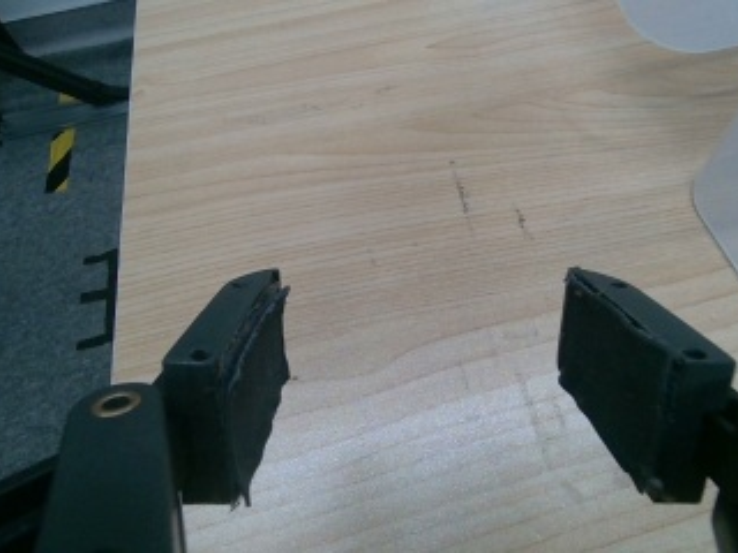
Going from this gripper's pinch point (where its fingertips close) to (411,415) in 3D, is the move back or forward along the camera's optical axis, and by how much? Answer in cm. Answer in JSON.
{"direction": "forward", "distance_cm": 5.9}

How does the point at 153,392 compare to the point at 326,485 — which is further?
the point at 326,485

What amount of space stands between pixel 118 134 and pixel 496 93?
3.529ft

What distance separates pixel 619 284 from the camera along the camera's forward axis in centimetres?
9.5

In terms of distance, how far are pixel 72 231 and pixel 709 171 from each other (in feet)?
3.486

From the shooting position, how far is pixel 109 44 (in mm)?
1258

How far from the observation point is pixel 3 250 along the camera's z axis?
974mm

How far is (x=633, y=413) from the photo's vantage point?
81 mm

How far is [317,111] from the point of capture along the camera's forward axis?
9.74 inches

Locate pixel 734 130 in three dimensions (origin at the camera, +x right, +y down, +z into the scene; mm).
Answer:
(134, -54, 181)

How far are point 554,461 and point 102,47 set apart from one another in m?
1.468

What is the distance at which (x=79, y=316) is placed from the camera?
2.900ft

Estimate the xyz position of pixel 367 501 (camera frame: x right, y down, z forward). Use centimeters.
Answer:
(0.0, 7.2, 15.9)

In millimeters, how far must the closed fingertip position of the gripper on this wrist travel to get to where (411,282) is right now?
85

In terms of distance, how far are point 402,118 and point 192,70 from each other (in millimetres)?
121

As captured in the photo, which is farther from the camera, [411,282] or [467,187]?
[467,187]

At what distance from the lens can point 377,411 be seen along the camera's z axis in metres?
0.173

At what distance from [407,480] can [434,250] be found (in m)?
0.089

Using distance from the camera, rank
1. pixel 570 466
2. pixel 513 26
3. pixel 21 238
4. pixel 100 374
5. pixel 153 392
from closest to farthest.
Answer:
pixel 153 392
pixel 570 466
pixel 513 26
pixel 100 374
pixel 21 238

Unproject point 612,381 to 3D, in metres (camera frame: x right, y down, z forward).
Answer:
(0.042, 0.018, 0.087)

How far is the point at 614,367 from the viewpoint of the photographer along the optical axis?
0.085 m

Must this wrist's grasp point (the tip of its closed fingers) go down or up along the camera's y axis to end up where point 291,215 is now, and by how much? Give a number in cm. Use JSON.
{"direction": "up", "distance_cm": 3.3}

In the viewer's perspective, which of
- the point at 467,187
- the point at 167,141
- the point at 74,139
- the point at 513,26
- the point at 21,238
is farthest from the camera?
the point at 74,139

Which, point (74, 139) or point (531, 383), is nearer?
point (531, 383)

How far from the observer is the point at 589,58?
0.819ft

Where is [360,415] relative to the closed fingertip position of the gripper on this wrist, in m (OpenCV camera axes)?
(-0.014, 0.042, 0.060)
